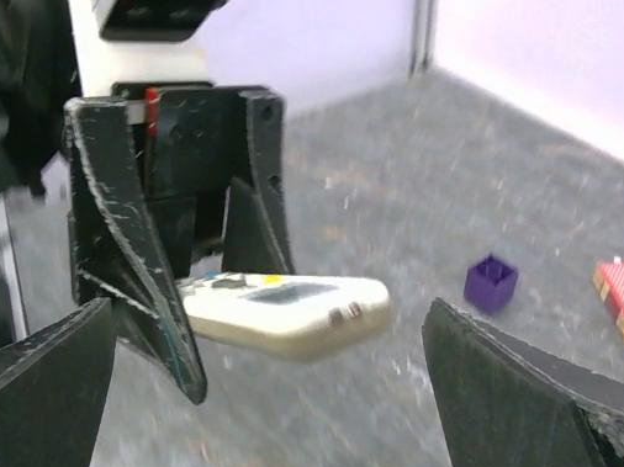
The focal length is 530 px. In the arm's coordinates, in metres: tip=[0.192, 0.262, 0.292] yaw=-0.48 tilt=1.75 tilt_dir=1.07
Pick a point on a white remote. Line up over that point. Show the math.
White remote: at (294, 317)
Where the gripper would land: (274, 340)
Offset right in the image ≈ 0.007 m
Offset up in the image ≈ 0.007 m
Image right, in the arm's axes = (cos(yaw), sin(yaw)) = (cos(-0.48), sin(-0.48)) = (0.887, -0.462)
Image up, in the arm's axes = (-sin(yaw), cos(yaw)) = (0.462, 0.887)
Move = offset right × image right + offset up × image up = 0.007 × (0.887, -0.462) + 0.007 × (0.462, 0.887) = (0.009, 0.003) m
Goal = tip + move = (0.192, 0.262) + (0.009, 0.003) = (0.201, 0.265) m
Length of the move = √(0.009² + 0.003²) = 0.009 m
Lined up before the move (within 0.02 m)? 0.009 < 0.02, so yes
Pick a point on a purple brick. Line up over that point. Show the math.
Purple brick: at (490, 288)
Where the gripper would land: (274, 340)
Offset right in the image ≈ 0.169 m
Offset up in the image ≈ 0.231 m
Image right, in the arm's axes = (cos(yaw), sin(yaw)) = (cos(-0.48), sin(-0.48)) = (0.887, -0.462)
Image up, in the arm's axes = (-sin(yaw), cos(yaw)) = (0.462, 0.887)
Move = offset right × image right + offset up × image up = 0.169 × (0.887, -0.462) + 0.231 × (0.462, 0.887) = (0.257, 0.127) m
Goal = tip + move = (0.192, 0.262) + (0.257, 0.127) = (0.449, 0.389) m
Length of the move = √(0.257² + 0.127²) = 0.287 m
Lined up before the move (within 0.02 m)? 0.287 ≥ 0.02, so no
